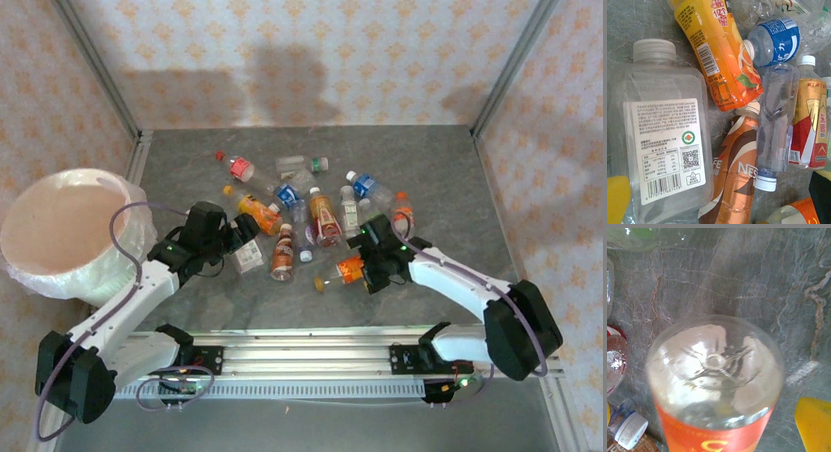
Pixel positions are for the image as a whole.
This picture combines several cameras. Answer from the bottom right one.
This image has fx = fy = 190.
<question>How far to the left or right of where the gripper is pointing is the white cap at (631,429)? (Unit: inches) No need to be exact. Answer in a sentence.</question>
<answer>The horizontal offset in the image from the tool tip to the white cap at (631,429) is 3 inches to the left.</answer>
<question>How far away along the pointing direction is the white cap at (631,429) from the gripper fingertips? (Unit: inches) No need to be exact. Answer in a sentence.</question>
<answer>The forward offset of the white cap at (631,429) from the gripper's fingertips along the gripper's pointing direction is 2 inches.</answer>
